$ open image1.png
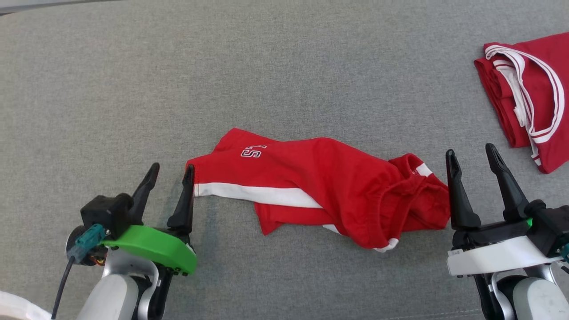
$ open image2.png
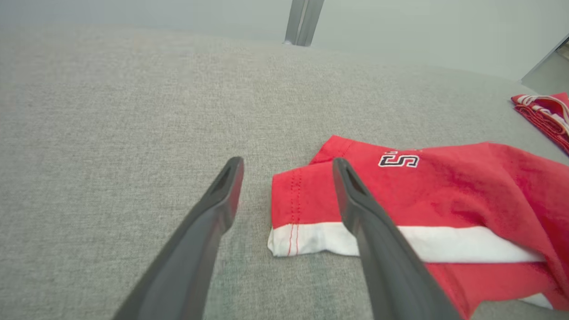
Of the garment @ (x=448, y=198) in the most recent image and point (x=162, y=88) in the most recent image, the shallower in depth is the garment @ (x=448, y=198) in the most recent image.
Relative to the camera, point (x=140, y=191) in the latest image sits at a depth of 0.147 m.
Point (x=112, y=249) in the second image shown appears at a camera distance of 0.126 m.
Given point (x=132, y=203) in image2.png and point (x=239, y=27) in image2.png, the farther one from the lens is point (x=239, y=27) in image2.png.
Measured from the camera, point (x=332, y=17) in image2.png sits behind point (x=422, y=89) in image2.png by 0.269 m.
